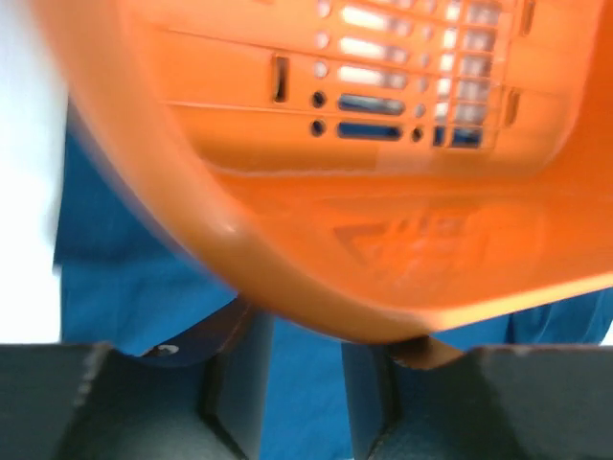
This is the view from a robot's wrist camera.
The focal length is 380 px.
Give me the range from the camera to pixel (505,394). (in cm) It's 3.1 centimeters away.
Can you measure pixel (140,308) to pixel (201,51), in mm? approx 141 millimeters
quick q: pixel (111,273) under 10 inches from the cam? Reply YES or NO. YES
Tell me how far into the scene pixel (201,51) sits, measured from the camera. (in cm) 16.9 centimeters.
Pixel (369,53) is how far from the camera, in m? Somewhere near 0.205 meters.
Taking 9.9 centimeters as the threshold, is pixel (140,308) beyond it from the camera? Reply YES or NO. YES
